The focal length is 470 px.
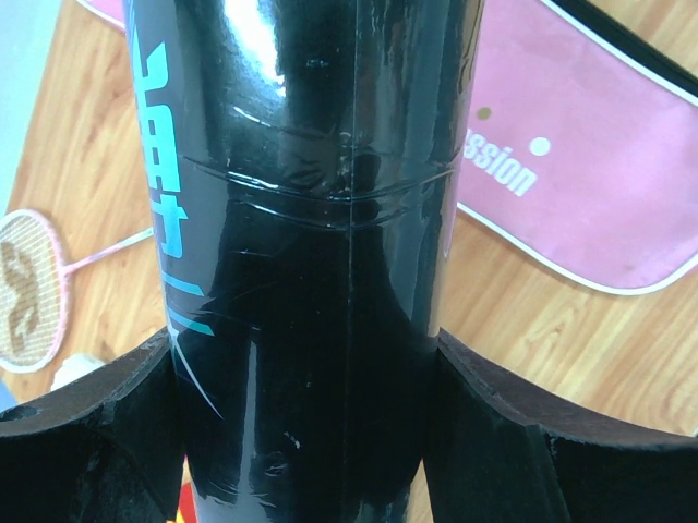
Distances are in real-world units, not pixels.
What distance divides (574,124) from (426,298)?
0.215 m

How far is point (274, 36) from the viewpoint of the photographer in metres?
0.068

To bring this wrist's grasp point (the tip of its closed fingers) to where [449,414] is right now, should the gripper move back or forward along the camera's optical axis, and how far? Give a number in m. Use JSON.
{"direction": "back", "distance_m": 0.044}

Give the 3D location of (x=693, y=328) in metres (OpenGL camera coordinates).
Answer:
(0.176, -0.035, -0.254)

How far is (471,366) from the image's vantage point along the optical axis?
0.334ft

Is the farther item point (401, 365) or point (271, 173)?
point (401, 365)

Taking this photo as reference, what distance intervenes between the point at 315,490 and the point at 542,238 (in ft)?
0.707

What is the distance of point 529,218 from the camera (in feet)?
0.902

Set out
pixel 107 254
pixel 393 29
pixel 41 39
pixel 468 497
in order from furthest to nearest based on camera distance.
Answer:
pixel 41 39 → pixel 107 254 → pixel 468 497 → pixel 393 29

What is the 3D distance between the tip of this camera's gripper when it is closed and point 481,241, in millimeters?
185

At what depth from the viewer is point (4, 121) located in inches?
21.83

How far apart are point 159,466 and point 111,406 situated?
29 mm

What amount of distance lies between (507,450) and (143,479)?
6.5cm

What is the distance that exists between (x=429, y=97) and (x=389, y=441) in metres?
0.071

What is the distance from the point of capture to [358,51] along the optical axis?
2.75 inches

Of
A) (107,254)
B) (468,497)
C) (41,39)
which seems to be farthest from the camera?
(41,39)

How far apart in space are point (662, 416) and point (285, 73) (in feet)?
0.923

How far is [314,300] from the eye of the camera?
3.31 inches

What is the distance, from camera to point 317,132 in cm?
7.3

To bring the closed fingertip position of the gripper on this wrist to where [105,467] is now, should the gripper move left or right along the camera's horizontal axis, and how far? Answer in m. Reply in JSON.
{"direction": "left", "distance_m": 0.024}

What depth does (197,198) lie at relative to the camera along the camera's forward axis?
0.080 m

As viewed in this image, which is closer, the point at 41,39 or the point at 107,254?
the point at 107,254

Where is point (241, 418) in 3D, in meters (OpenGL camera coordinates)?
(-0.022, -0.032, -0.095)

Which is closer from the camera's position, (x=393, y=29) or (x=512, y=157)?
(x=393, y=29)

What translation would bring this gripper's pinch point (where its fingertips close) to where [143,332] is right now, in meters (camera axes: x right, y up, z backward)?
(-0.194, -0.053, -0.309)

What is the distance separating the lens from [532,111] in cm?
27.5

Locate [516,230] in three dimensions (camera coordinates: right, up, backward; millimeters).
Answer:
(95, 18, -277)
